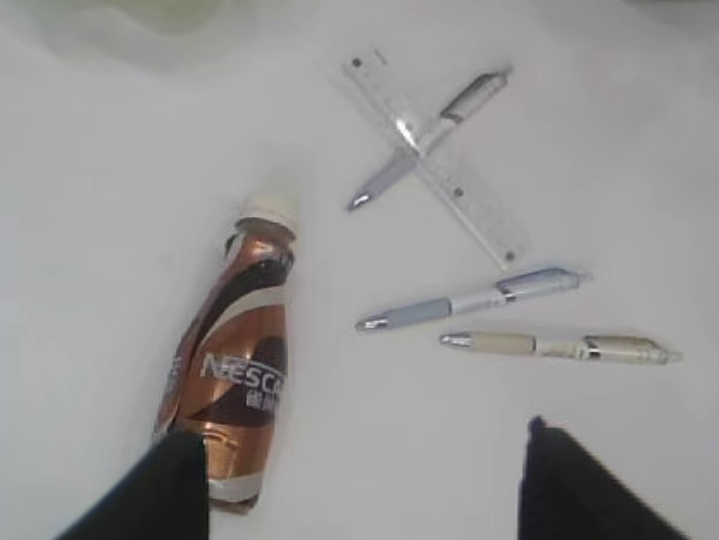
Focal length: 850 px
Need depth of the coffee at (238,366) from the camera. 408 millimetres
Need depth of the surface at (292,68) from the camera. 522 millimetres
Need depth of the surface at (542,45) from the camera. 564 millimetres
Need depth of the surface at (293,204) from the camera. 464 millimetres
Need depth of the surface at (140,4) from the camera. 511 millimetres
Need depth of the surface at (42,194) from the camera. 470 millimetres
